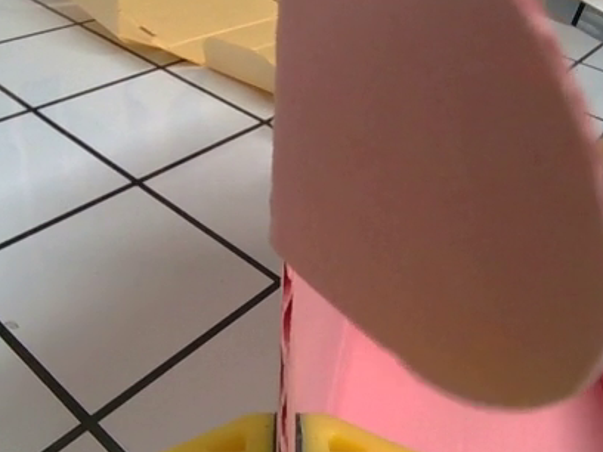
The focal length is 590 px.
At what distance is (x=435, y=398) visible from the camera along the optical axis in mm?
216

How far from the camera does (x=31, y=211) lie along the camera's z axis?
0.897 ft

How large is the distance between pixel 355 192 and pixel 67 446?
16.7cm

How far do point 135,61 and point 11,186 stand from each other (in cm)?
16.4

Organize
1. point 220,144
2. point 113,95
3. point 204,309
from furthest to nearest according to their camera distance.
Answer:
point 113,95 → point 220,144 → point 204,309

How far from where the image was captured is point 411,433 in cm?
20.1

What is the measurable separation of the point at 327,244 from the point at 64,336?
182 millimetres

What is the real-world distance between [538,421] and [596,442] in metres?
0.019

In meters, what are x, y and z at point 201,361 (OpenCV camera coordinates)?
(-0.038, 0.051, 0.220)

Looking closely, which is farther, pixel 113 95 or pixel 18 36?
pixel 18 36

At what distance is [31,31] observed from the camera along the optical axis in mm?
431

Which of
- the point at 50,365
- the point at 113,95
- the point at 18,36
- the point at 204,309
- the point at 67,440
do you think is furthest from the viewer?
the point at 18,36

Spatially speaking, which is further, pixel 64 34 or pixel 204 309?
pixel 64 34

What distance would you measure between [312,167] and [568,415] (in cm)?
19.0

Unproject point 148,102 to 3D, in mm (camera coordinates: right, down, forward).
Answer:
(-97, -78, 369)

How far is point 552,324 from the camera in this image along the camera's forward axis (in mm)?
50

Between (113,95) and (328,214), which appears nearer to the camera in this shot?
(328,214)

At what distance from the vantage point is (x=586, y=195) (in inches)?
1.74

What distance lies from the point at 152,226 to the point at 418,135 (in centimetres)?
23.9

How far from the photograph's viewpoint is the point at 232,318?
0.239 metres

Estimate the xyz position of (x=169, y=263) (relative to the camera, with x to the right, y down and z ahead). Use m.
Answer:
(-0.059, 0.017, 0.259)

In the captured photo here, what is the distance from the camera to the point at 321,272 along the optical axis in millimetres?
74

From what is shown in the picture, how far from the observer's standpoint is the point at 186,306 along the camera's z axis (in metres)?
0.240
